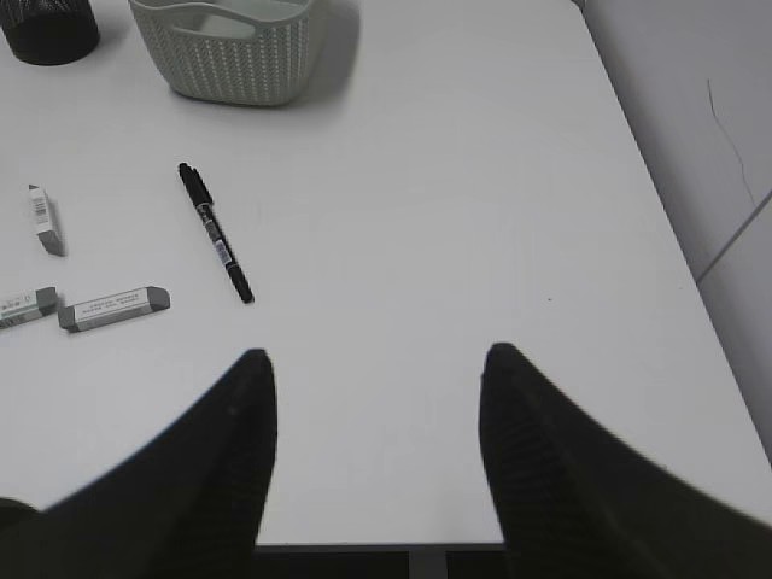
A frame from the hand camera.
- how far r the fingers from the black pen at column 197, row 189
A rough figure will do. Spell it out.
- Three hundred sixty-three millimetres
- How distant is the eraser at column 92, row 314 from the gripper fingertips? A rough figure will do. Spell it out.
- Three hundred twelve millimetres
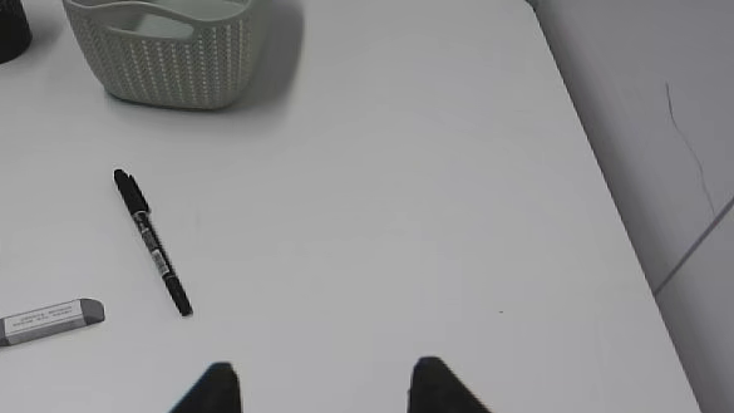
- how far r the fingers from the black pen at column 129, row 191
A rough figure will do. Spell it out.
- Three hundred sixty-seven millimetres
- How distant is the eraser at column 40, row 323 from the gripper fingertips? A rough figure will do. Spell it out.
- Three hundred eight millimetres
